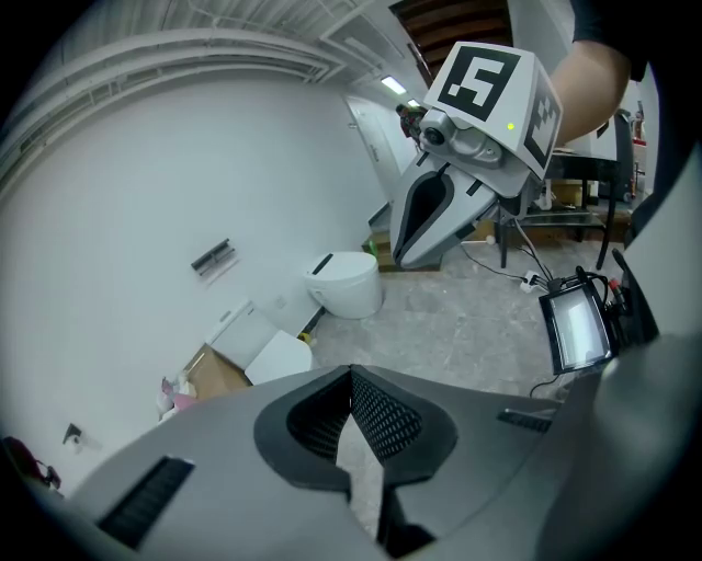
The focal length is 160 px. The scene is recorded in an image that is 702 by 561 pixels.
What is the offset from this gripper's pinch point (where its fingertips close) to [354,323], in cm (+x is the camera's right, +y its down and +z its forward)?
(2.6, 31.8, 134.5)

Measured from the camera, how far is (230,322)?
84.2cm

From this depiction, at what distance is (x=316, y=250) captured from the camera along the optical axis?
164.7 centimetres

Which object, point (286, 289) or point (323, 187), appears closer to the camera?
point (286, 289)

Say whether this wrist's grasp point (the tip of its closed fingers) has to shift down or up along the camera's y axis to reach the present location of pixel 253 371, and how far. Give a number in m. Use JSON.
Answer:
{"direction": "down", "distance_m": 0.484}

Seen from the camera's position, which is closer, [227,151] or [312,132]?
[227,151]

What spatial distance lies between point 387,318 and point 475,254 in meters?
1.118

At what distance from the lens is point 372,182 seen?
2.455m

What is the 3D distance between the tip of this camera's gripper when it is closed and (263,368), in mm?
998

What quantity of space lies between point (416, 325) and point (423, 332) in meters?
0.084

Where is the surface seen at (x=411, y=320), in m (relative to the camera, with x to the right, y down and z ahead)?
(0.470, 0.296, 1.224)

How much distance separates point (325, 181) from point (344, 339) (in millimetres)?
1684

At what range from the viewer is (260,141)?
1096 mm

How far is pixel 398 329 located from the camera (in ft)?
3.982

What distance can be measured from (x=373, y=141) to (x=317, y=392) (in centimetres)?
360.9

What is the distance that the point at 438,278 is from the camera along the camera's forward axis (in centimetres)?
143.5

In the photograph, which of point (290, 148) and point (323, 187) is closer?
point (290, 148)

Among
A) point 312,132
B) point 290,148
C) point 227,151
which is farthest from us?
point 312,132

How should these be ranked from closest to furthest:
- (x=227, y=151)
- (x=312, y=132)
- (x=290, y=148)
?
(x=227, y=151), (x=290, y=148), (x=312, y=132)

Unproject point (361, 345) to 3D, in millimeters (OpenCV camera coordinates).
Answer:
(81, 493, 1239)

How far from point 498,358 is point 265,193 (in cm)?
203.3

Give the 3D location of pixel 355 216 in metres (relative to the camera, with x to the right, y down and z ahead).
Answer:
(0.066, -0.886, 2.130)

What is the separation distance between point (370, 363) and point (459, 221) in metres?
1.164

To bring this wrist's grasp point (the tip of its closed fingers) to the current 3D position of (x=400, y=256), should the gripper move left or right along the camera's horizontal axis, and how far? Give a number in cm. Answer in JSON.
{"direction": "right", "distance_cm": 3.8}

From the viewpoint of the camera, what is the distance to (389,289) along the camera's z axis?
160.7 centimetres

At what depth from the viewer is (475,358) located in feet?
2.605

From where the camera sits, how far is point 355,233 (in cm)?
213.5
